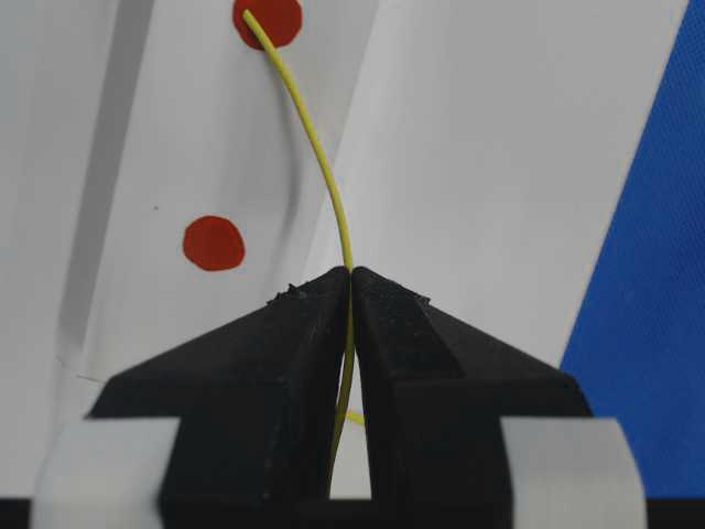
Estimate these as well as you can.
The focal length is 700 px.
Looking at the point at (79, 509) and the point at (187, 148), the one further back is the point at (187, 148).
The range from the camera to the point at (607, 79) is 8.2 inches.
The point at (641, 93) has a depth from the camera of 8.2 inches.
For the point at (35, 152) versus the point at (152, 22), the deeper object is the point at (35, 152).
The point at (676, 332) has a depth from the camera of 9.1 inches.
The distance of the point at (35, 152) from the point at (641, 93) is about 7.1 inches.
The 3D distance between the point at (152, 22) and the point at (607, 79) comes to 5.1 inches.
